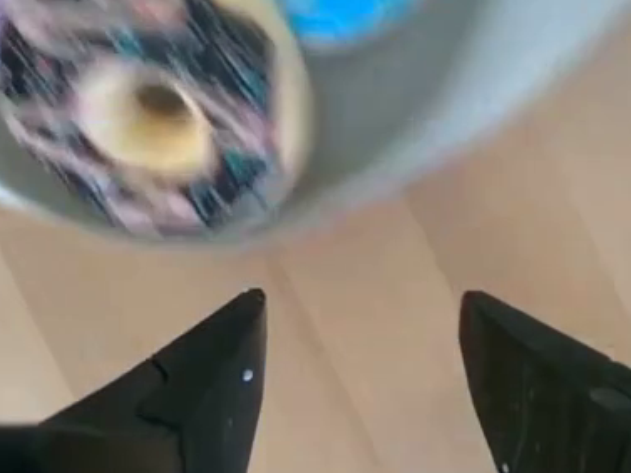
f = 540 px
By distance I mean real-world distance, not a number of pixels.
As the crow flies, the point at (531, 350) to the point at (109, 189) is 4.3 inches.
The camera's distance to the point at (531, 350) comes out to 3.1 inches.
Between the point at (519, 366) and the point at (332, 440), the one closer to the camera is the point at (519, 366).
